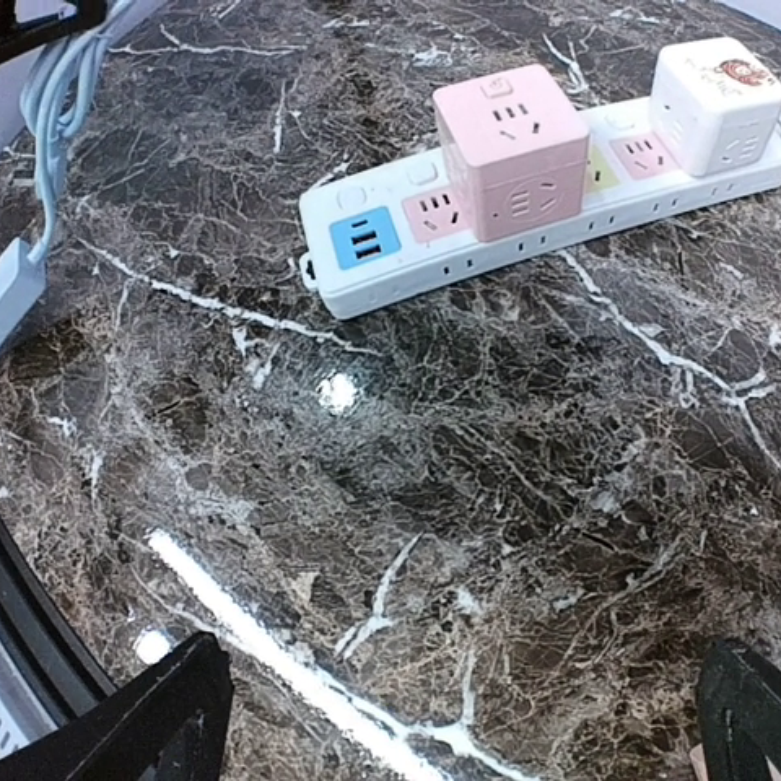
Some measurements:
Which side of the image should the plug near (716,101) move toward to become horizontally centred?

Left

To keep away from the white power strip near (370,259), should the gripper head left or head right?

Right

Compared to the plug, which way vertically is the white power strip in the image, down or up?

Down

